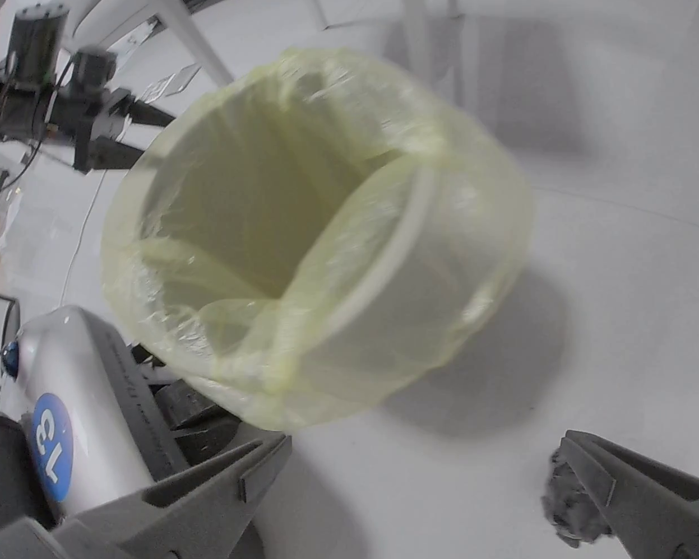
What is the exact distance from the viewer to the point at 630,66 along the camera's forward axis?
322 mm

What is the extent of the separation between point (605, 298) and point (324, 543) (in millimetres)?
497

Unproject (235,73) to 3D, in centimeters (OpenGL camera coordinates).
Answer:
(-34.1, 56.0, -71.0)

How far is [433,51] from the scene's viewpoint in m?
0.481

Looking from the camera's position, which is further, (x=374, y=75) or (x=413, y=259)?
(x=374, y=75)

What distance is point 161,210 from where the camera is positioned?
220 millimetres

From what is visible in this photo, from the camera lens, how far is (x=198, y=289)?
7.77 inches

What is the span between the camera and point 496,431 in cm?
28.0

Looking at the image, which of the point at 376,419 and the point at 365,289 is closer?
the point at 365,289

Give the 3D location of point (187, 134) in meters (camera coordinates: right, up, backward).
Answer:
(-0.138, 0.117, -0.221)

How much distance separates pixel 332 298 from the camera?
129mm

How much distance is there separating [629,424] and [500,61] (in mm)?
631

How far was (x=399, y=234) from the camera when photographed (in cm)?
12.3

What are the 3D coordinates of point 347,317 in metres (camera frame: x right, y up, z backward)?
(-0.001, -0.016, -0.125)

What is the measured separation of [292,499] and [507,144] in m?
0.600

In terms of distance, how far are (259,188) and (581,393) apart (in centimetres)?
41.0

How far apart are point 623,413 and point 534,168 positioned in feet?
1.156

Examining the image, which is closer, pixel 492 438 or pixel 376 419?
pixel 492 438

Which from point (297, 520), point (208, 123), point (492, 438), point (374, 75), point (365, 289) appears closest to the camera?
point (365, 289)

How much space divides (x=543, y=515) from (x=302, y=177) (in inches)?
18.08

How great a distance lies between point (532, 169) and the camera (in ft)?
1.128

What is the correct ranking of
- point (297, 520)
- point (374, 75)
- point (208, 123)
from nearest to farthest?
point (374, 75) < point (208, 123) < point (297, 520)

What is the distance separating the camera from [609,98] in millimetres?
325
